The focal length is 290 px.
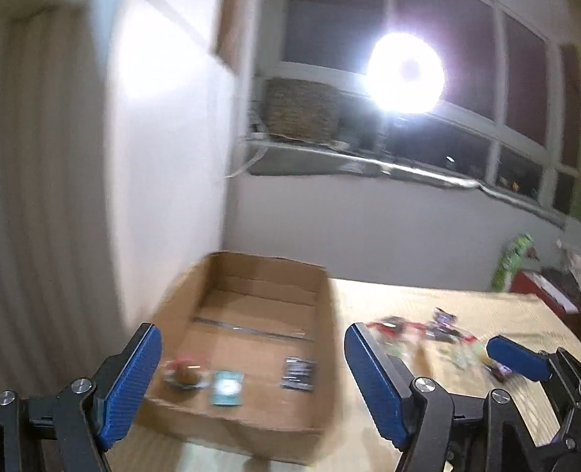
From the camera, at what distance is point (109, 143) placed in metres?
0.183

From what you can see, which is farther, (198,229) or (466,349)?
(198,229)

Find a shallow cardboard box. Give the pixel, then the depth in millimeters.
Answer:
(254, 336), 314 millimeters

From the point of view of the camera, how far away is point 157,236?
332 millimetres

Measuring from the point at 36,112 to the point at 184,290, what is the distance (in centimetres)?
24.3

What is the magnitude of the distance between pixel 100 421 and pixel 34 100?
0.267 metres

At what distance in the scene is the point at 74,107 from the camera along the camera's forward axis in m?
0.166

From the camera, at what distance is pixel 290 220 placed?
0.867 metres

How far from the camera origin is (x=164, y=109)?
293 mm

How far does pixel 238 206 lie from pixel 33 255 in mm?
654

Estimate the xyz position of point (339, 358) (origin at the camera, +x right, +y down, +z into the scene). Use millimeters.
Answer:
(44, 104, 233)

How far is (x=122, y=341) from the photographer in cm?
24.8

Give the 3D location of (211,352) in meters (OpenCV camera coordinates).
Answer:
(-0.081, 0.123, 0.280)

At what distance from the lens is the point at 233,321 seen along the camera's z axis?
1.100 ft

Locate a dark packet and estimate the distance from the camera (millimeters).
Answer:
(299, 373), 272 millimeters

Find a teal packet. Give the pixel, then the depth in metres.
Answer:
(227, 389), 0.231 metres

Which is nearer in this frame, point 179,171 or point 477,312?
point 179,171

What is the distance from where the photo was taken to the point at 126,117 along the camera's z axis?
0.206 m

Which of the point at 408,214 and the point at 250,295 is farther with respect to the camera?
the point at 408,214

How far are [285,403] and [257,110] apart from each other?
139.4 cm
